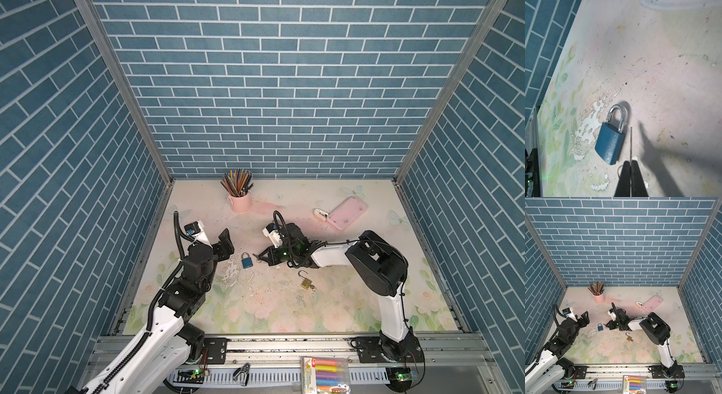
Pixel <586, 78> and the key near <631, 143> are 167 mm apart.
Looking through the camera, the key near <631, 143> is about 111 mm away.
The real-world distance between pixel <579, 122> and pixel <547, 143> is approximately 176 mm.
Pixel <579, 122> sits 213 mm from the camera.
